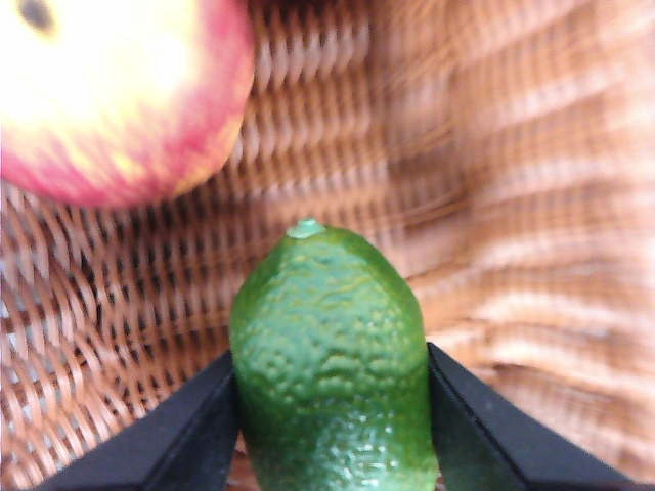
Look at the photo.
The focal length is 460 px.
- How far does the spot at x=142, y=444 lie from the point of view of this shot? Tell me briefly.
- The spot at x=142, y=444 sits 7.8 cm from the camera.
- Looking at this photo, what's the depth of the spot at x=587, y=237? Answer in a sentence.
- Along the camera's viewing axis, the spot at x=587, y=237 is 13.2 cm out.
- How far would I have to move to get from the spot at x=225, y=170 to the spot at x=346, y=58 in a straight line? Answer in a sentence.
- In the real scene, the spot at x=225, y=170 and the spot at x=346, y=58 are separated by 5.8 cm, point to point.
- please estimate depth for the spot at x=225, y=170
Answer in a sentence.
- Relative to the camera, the spot at x=225, y=170 sits at a depth of 16.6 cm.
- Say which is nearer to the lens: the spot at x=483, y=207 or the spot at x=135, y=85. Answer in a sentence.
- From the camera's viewpoint, the closer of the spot at x=483, y=207 and the spot at x=135, y=85 is the spot at x=135, y=85.
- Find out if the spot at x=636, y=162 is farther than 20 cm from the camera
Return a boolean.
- false
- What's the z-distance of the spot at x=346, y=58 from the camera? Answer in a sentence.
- The spot at x=346, y=58 has a depth from the camera of 16.5 cm.
